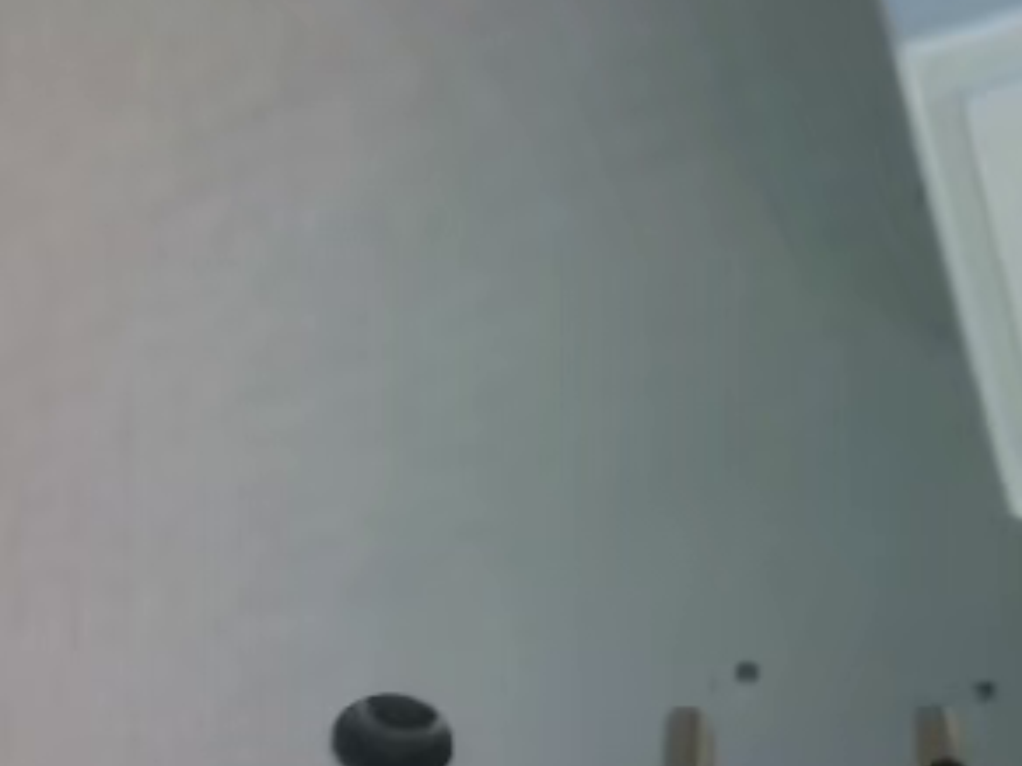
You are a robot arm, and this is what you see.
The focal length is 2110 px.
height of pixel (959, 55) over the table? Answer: roughly 0.048 m
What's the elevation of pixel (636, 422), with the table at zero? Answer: roughly 0.000 m
